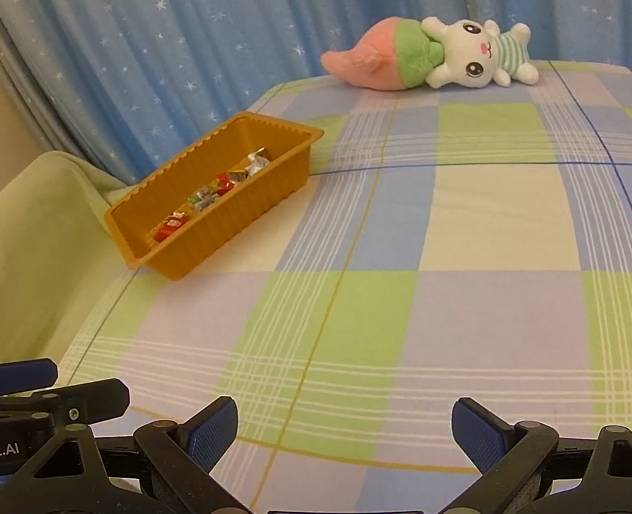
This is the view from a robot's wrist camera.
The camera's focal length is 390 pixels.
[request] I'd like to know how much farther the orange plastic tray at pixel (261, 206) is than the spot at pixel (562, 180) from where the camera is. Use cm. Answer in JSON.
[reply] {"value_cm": 10.9}
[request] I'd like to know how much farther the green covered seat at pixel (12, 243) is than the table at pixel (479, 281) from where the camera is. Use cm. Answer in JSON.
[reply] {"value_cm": 68.9}
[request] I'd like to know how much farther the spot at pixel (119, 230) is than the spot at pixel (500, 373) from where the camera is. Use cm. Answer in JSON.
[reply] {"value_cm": 21.8}
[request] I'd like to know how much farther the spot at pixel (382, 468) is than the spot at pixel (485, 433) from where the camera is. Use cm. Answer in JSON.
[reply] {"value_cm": 13.6}
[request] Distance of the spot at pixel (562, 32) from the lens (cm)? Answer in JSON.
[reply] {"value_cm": 62.1}
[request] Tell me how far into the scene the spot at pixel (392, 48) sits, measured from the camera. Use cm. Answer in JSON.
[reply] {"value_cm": 57.4}
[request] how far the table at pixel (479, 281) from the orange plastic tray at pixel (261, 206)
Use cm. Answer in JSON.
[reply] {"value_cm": 27.5}
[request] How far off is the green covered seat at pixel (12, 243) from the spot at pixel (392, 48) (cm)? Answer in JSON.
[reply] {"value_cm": 120.4}
